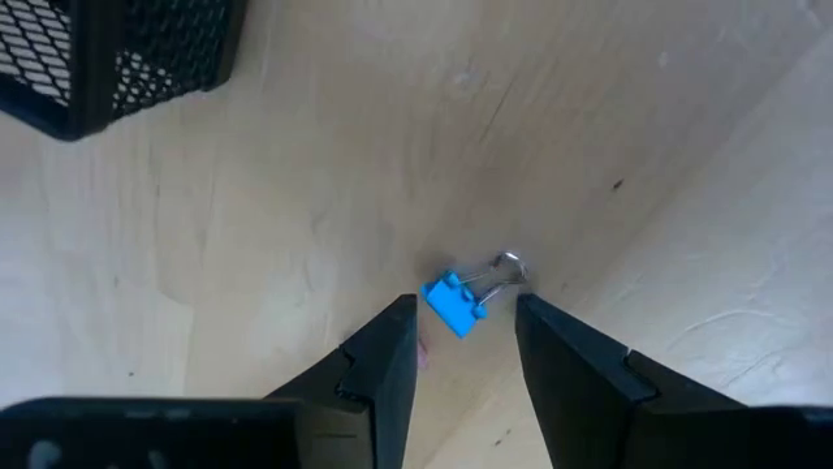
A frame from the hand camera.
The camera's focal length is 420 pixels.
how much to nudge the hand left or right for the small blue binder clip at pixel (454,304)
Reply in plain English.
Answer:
0.2 cm to the left, more or less.
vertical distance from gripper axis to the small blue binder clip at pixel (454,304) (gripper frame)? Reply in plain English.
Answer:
Around 0.6 cm up, I think.
